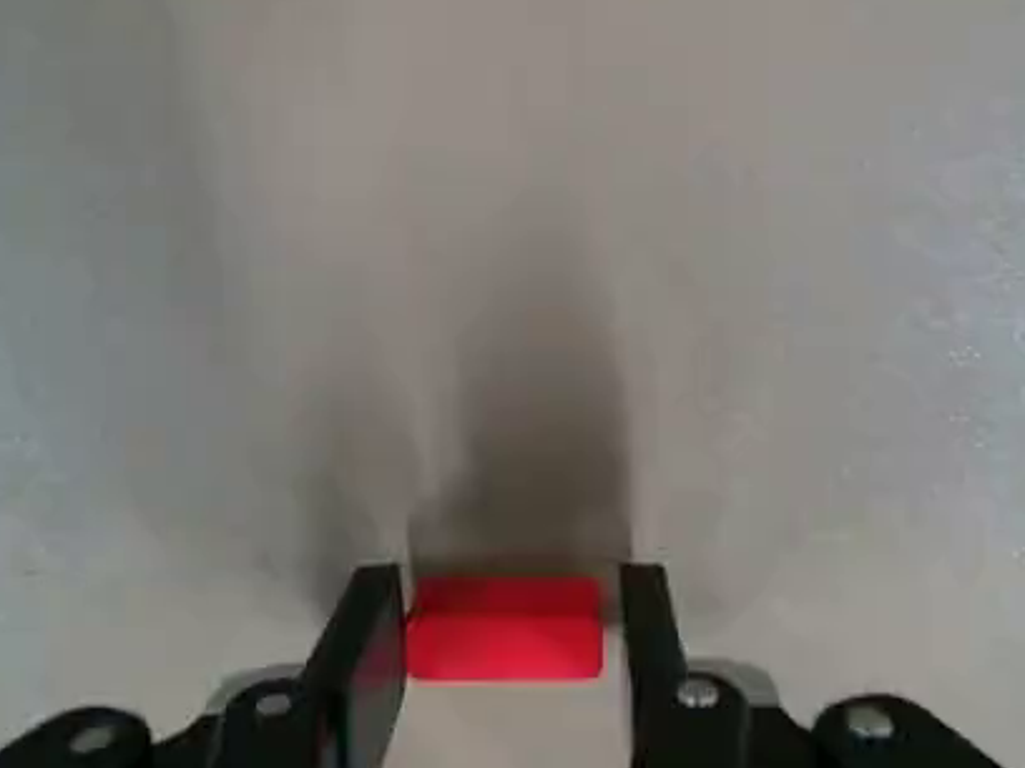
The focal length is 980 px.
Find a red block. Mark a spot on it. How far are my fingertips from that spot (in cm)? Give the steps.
Where the fingertips would meet: at (518, 611), depth ≈ 15.6 cm
Red block: at (476, 628), depth ≈ 15.3 cm
Forward = object depth - fingertip depth = 15.3 - 15.6 = -0.3 cm
Right of the fingertips ≈ -0.6 cm
Down from the fingertips ≈ 0.2 cm
Distance = √(forward² + right² + down²) = √((-0.3)² + (-0.6)² + 0.2²) = 0.7 cm
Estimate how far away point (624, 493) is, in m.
0.16
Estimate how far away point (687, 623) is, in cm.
16.4
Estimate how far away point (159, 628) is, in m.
0.17
